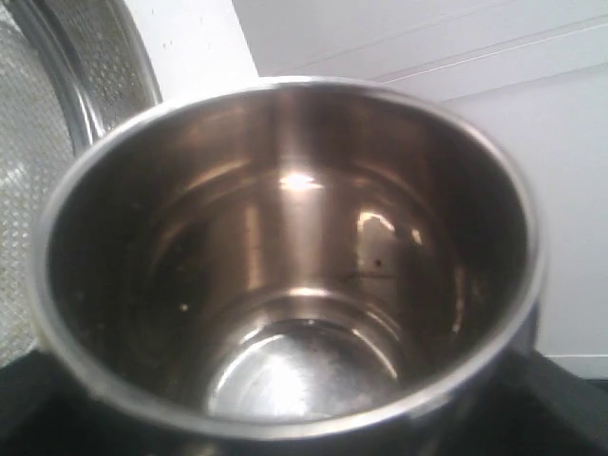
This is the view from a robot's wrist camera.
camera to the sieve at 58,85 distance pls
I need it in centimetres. I'd estimate 22 centimetres.
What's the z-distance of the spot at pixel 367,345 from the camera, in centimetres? Close to 14 centimetres.
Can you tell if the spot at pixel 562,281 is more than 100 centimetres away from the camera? No.
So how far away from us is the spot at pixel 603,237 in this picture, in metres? The depth is 0.69 metres.
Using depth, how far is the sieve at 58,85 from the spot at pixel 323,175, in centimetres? Roughly 16 centimetres in a straight line.
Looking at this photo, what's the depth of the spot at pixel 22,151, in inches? Close to 8 inches.
